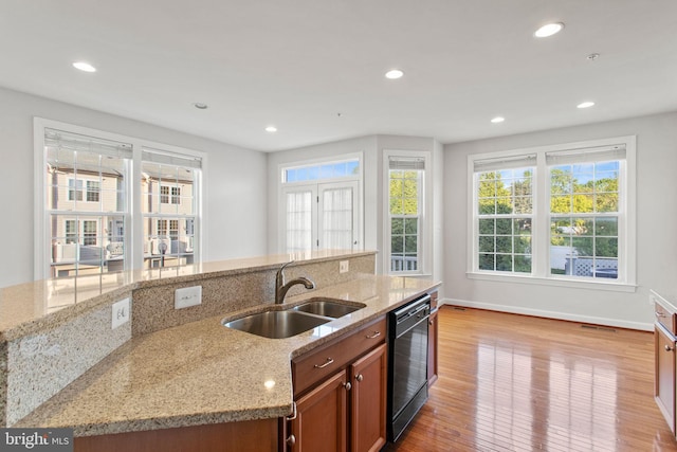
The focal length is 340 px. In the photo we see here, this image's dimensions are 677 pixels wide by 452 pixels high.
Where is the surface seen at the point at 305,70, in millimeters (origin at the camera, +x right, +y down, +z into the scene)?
(-294, -1374, 2973)

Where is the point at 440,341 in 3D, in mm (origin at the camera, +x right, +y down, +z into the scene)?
(1188, 1342, 3916)

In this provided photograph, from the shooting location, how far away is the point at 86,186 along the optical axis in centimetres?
397

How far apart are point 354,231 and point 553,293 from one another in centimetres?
298

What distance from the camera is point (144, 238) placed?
4543 millimetres

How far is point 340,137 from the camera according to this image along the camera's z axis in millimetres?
5234

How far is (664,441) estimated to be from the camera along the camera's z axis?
2.12 m

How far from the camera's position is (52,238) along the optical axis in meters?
3.68

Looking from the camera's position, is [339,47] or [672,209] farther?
[672,209]

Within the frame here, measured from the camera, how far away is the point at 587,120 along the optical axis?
4.34 meters

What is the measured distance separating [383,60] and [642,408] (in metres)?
3.33

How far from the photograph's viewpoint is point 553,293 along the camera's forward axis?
478 cm

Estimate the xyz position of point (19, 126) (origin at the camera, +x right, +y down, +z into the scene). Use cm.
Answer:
(-323, -101, 341)

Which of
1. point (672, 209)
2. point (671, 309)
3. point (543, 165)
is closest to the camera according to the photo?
point (671, 309)

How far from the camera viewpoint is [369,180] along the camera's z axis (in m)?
5.10

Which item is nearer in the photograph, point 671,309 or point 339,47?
point 671,309

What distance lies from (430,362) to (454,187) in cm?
365

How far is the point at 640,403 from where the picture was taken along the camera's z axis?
256 centimetres

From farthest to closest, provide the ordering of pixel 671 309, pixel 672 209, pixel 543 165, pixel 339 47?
1. pixel 543 165
2. pixel 672 209
3. pixel 339 47
4. pixel 671 309

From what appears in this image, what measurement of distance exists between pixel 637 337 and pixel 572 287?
2.82ft

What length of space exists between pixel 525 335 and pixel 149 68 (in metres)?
4.89

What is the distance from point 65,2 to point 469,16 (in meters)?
2.53

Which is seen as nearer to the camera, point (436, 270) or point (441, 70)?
point (441, 70)
